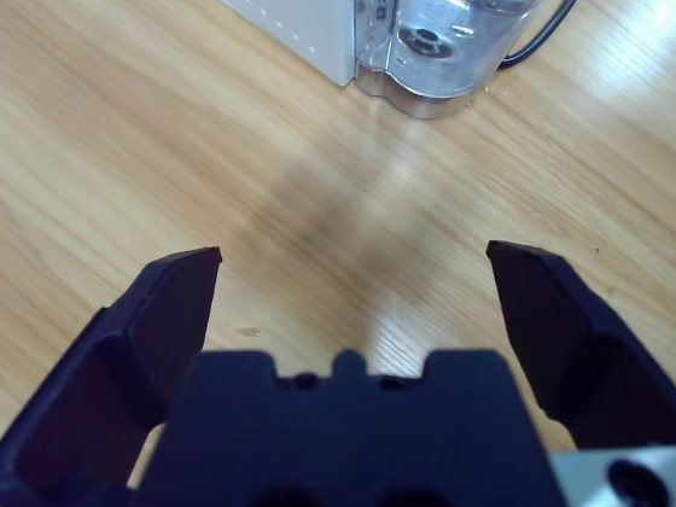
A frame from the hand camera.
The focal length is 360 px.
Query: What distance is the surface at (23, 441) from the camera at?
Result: I'd estimate 2.1 inches.
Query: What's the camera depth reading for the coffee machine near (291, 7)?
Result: Depth: 7.3 inches.
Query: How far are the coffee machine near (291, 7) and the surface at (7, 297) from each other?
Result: It comes to 9.4 inches.
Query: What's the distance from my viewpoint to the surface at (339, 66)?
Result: About 8.0 inches.
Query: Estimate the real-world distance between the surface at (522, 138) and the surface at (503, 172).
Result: They're about 0.9 inches apart.
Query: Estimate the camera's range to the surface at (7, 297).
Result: Depth: 8.8 inches.
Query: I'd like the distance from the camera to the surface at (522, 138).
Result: I'd estimate 8.5 inches.
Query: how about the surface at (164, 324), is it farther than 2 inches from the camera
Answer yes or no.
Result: yes
